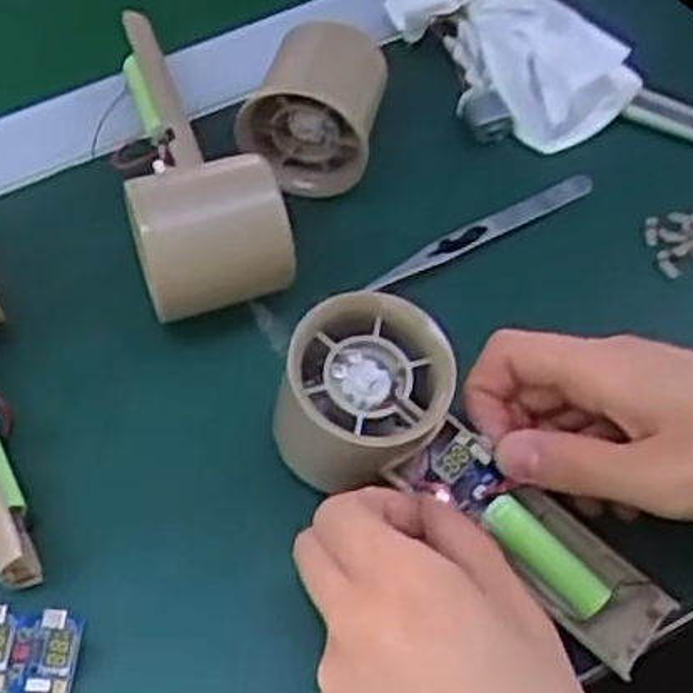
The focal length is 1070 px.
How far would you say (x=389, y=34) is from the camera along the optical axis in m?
0.52

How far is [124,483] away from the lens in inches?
15.94

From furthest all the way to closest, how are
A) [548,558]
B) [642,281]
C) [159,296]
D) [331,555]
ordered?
[642,281] > [159,296] > [548,558] > [331,555]

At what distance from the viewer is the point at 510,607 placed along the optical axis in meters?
0.32

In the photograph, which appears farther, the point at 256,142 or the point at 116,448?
the point at 256,142

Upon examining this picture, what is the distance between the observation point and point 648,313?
44.3 centimetres

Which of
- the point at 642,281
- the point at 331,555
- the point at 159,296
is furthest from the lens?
the point at 642,281

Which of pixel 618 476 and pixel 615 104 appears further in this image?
pixel 615 104

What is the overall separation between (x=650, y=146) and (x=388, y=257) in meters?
0.13

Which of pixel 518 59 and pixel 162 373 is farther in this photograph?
pixel 518 59

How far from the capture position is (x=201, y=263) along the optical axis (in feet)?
1.36

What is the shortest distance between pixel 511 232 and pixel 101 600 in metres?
0.23

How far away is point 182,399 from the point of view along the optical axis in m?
0.42

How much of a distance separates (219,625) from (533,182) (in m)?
0.23

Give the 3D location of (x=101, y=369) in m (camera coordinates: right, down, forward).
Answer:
(-0.099, 0.009, 0.426)

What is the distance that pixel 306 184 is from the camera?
0.47m

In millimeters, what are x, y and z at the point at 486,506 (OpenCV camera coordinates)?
(48, 55, 370)

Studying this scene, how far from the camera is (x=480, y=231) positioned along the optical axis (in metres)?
0.46

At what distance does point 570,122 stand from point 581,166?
2.0 cm

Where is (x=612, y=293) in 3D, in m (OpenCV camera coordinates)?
(0.110, -0.022, 0.451)

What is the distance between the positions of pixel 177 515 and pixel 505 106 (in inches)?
9.20

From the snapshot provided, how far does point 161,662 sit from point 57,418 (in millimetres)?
105

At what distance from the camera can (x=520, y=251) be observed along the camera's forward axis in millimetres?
459
